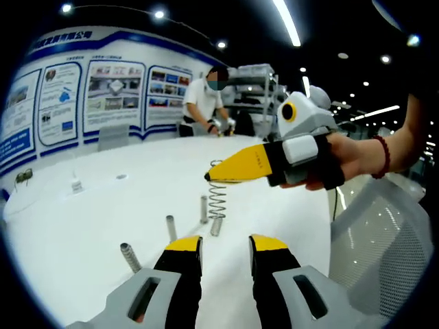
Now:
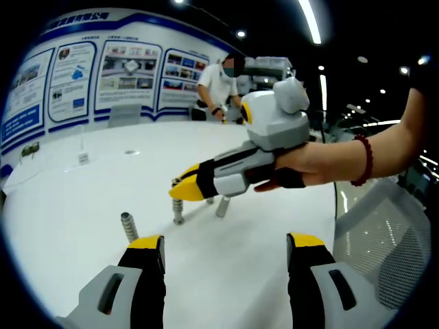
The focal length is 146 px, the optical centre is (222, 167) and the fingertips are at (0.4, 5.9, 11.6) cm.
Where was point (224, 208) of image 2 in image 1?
[218, 226]
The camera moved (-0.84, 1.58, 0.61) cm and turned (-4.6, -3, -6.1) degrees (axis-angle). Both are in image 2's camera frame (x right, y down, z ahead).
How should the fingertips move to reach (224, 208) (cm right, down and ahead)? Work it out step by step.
In image 1: (218, 226)
Lens distortion: small
Corrected for the turn = (218, 226) rotated by (4.6, 3, 6.1) degrees = (220, 212)
Parallax in x = 220 - 224 = -4 px, too small to triangulate
Depth: about 25.0 cm
Right of the camera = (x - centre x) * depth / focal length = (224 - 222) * 25.0 / 146 = 0.3 cm
Down from the camera = (y - centre y) * depth / focal length = (208 - 167) * 25.0 / 146 = 7.0 cm
From the fingertips = (right, down, depth) - fingertips = (0.3, 7.0, 25.0) - (0.4, 5.9, 11.6) = (-0.1, 1.1, 13.4) cm
Between the fingers? no
